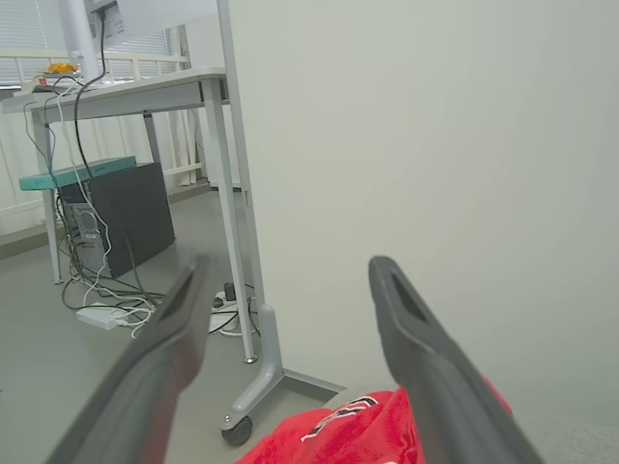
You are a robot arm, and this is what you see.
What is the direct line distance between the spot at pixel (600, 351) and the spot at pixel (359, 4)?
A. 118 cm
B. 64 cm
B
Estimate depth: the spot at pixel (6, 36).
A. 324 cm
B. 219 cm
B
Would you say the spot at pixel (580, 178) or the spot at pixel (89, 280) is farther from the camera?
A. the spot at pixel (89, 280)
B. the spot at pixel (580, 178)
A
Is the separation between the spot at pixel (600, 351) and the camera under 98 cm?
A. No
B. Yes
B
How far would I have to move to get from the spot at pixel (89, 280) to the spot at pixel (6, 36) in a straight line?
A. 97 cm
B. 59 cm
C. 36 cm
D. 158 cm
D
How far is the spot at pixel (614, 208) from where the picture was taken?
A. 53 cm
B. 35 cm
A
